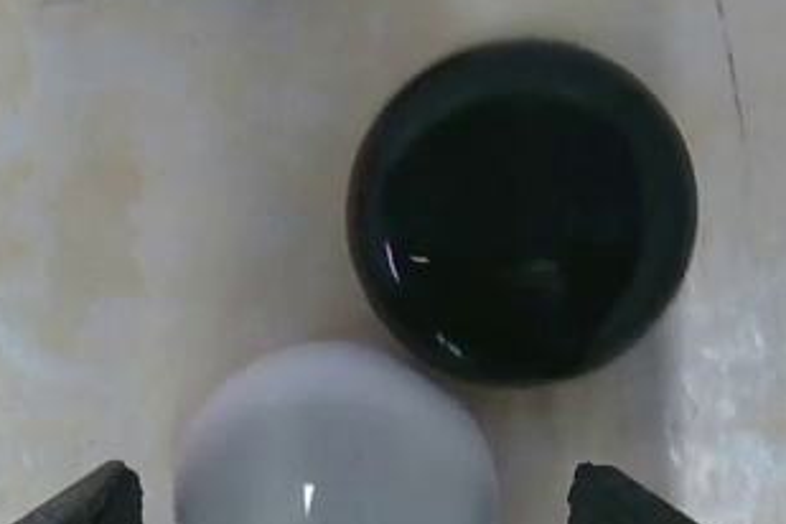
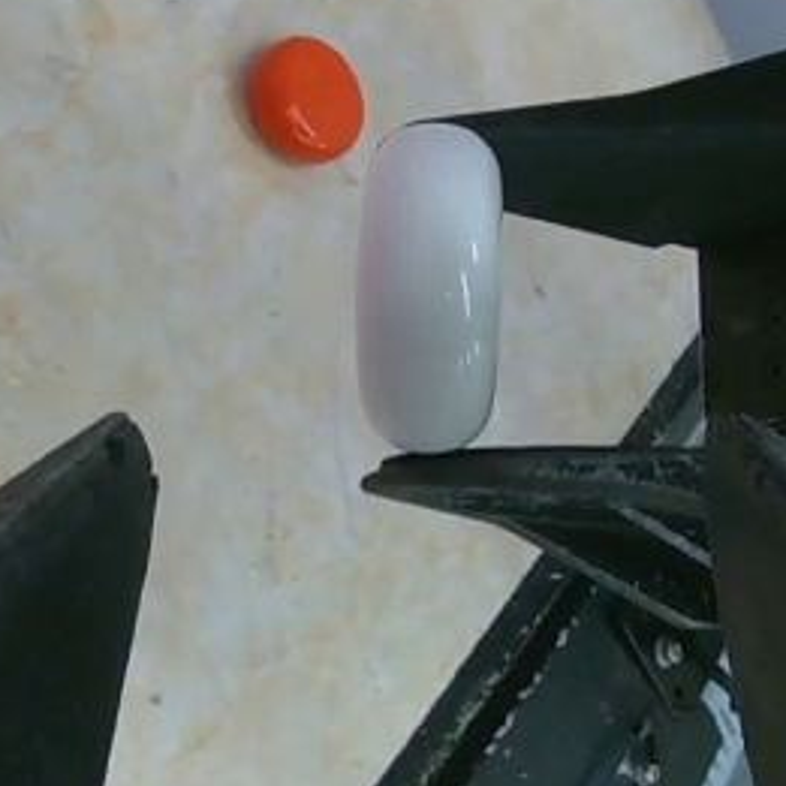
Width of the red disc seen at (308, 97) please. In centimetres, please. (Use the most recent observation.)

4.7 centimetres

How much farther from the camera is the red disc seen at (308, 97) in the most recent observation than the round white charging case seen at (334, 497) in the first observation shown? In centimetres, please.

29.4 centimetres

